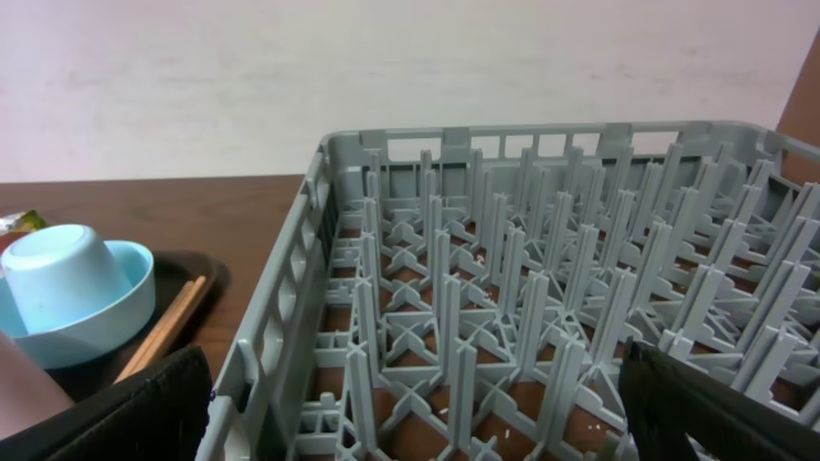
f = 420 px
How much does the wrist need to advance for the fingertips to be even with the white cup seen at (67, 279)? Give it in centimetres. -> 17.0
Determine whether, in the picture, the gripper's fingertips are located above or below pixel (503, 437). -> above
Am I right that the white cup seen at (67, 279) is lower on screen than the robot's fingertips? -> no
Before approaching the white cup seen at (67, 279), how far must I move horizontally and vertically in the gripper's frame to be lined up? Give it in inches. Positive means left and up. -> [9.3, -3.1]
